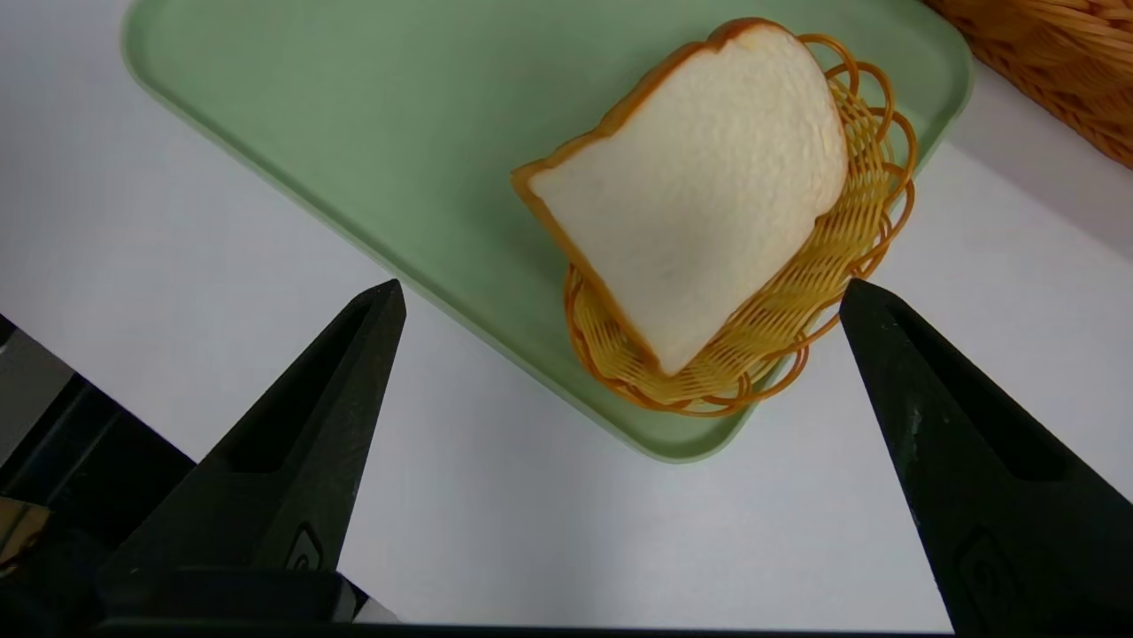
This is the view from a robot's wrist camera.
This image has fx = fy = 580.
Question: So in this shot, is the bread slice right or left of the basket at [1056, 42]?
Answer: left

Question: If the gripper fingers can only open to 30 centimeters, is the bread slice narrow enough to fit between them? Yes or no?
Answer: yes

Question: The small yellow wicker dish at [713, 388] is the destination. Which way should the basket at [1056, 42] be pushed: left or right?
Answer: left

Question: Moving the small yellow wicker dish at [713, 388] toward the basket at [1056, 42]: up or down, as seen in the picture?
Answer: up

